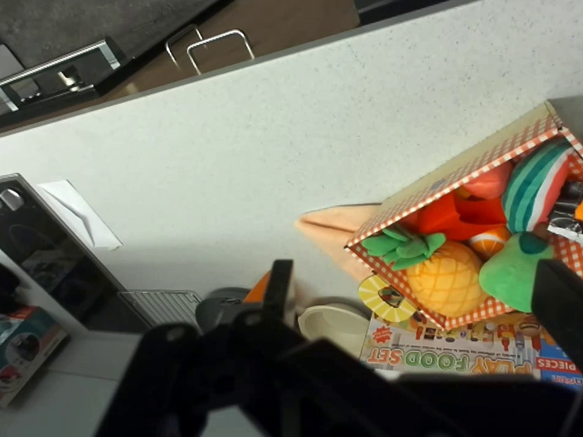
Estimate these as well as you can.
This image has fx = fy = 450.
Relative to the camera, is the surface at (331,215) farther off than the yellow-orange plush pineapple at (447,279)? yes
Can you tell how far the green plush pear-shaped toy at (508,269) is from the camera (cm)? about 44.8 centimeters
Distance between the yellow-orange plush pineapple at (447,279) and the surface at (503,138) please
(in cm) about 16.4 centimeters
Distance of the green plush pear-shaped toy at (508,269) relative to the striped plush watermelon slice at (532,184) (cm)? about 9.1 centimeters
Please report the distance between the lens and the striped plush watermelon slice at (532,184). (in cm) about 42.3 centimeters
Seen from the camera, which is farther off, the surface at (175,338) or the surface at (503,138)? the surface at (503,138)
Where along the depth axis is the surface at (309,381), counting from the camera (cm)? about 8.7 centimeters
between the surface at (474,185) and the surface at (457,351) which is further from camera the surface at (457,351)
